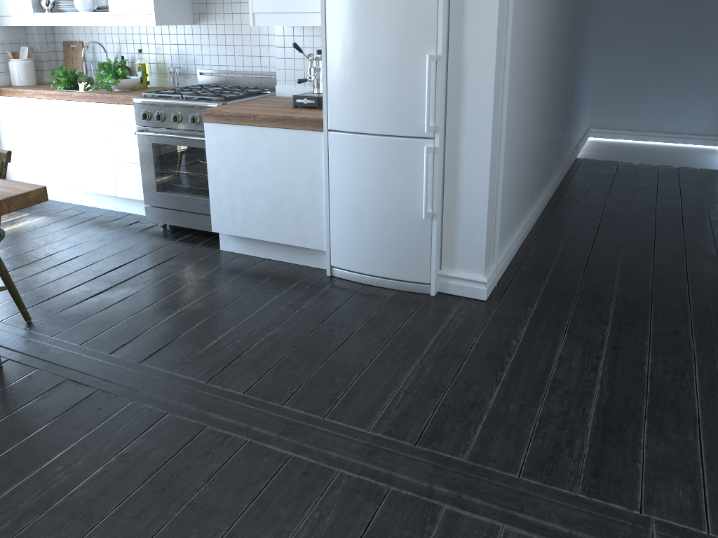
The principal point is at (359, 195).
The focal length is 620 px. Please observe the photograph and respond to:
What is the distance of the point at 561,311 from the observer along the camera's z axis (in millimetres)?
2990

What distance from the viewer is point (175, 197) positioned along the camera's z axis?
13.2 ft

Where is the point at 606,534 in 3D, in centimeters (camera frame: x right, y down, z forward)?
(68, 93, 169)

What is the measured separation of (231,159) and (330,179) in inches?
25.2

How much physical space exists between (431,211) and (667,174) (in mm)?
3513

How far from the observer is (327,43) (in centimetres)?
306

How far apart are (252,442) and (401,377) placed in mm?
653

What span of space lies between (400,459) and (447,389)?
0.46 m

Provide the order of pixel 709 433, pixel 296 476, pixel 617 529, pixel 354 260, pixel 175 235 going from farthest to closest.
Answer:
1. pixel 175 235
2. pixel 354 260
3. pixel 709 433
4. pixel 296 476
5. pixel 617 529

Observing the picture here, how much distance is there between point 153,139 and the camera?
3969 mm

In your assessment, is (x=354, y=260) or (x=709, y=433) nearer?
(x=709, y=433)

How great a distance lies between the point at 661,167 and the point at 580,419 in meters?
4.33

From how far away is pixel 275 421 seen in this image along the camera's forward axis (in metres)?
2.18

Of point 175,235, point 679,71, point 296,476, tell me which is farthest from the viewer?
point 679,71

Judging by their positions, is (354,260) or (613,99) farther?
(613,99)

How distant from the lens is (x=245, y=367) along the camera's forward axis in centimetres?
252

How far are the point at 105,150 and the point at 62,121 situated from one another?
1.46ft

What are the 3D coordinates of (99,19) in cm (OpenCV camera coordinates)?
(-179, -122, 428)

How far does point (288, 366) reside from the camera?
2.53 m

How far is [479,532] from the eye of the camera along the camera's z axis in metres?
1.71

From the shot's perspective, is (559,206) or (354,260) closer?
(354,260)

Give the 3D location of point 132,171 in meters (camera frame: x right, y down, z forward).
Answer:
(-1.59, -0.17, 4.33)

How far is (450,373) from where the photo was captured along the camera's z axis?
2.47 m
